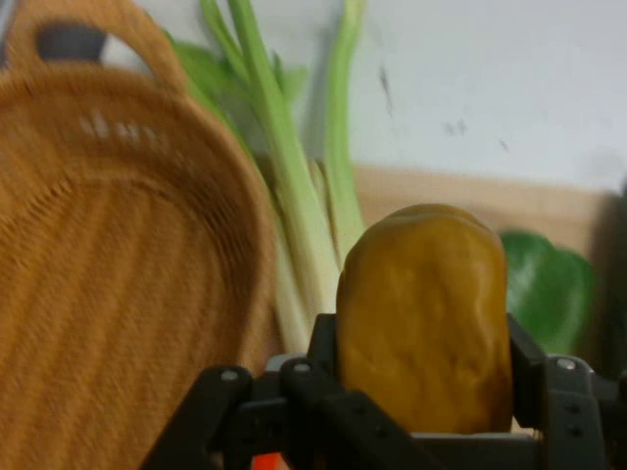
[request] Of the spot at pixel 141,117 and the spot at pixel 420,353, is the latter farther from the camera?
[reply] no
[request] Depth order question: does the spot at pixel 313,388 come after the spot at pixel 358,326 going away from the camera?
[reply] no
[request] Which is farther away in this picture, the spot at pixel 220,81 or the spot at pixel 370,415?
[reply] the spot at pixel 220,81
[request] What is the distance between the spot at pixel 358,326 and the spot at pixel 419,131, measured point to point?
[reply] 26.1 cm
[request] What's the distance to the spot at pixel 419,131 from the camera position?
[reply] 38.8 cm
